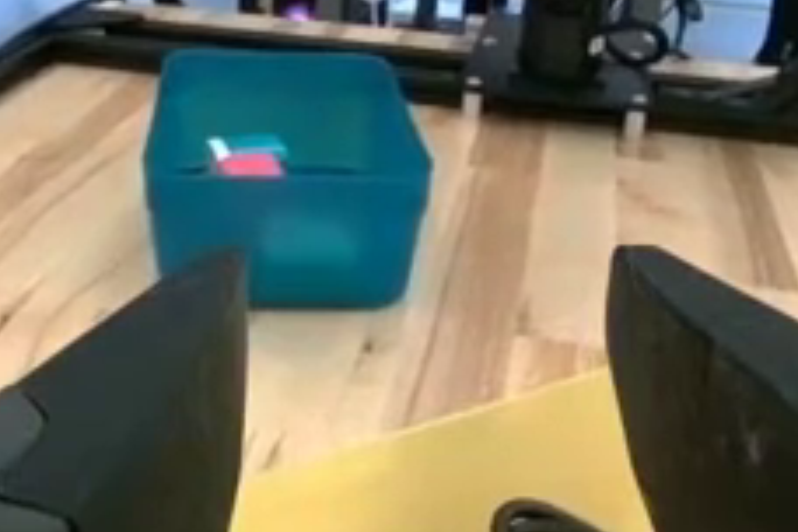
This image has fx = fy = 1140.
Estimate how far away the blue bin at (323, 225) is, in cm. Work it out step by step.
Physical span ≈ 12.2 cm
Edges: (144, 175), (427, 183)
Span in pixels = sqrt((427 - 144)^2 + (183 - 175)^2) = 283 px
Distance from the camera = focal length * physical span / span in pixels = 1140 * 12.2 / 283 = 49.1 cm
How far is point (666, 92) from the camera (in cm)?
77.6
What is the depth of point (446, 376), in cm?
46.0
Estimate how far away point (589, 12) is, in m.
0.752
